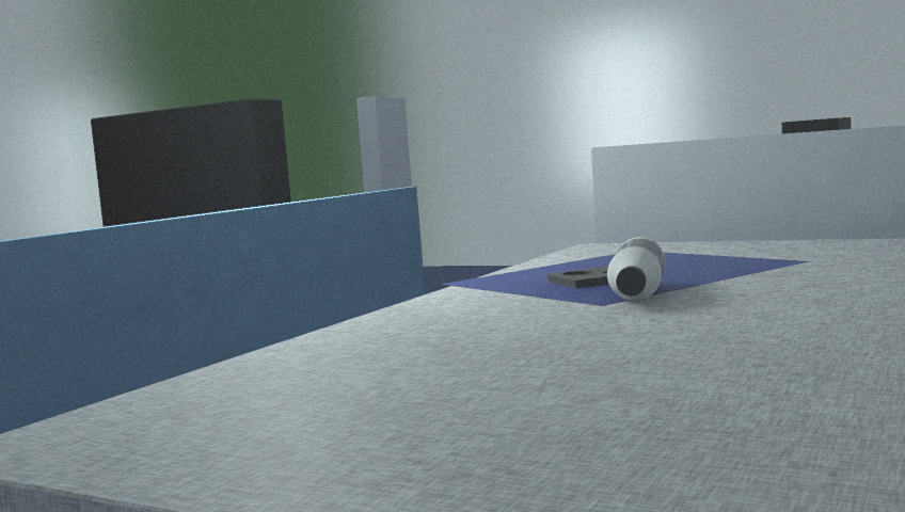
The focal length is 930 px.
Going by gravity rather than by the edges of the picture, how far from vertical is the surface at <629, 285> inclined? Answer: About 0 degrees.
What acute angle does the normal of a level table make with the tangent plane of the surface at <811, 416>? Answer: About 90 degrees.
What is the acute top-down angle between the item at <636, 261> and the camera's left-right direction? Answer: About 75 degrees.
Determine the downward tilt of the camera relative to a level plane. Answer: About 6 degrees.
